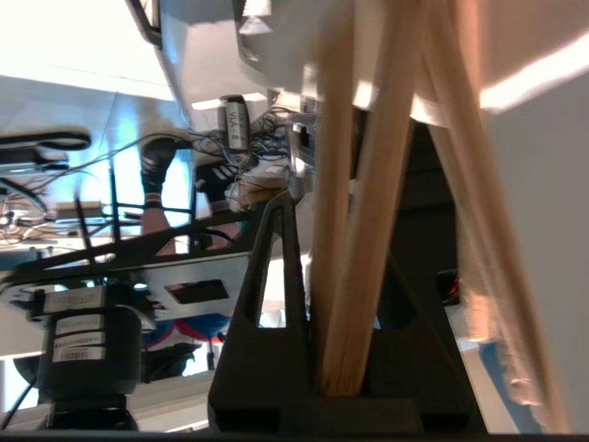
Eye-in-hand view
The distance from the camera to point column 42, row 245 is 1985 mm.
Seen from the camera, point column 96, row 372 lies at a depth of 316 mm.
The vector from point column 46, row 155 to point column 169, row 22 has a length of 977 mm.
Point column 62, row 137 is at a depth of 1171 mm.
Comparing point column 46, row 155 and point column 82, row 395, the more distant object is point column 46, row 155.
